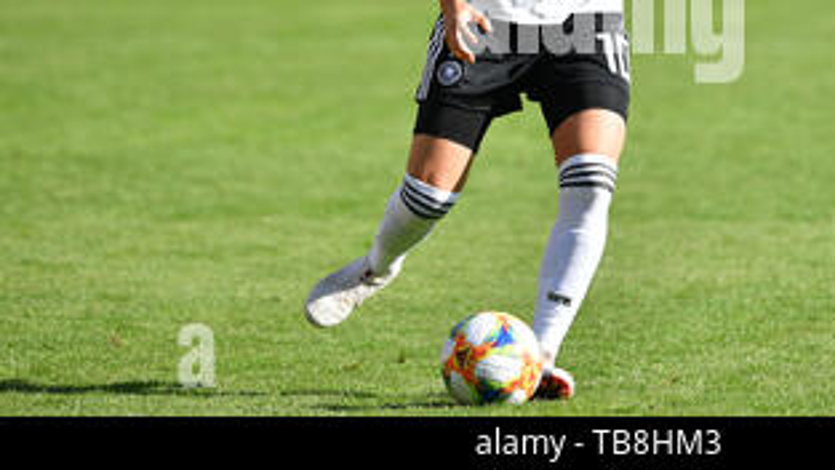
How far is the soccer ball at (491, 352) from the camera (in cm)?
1339.8
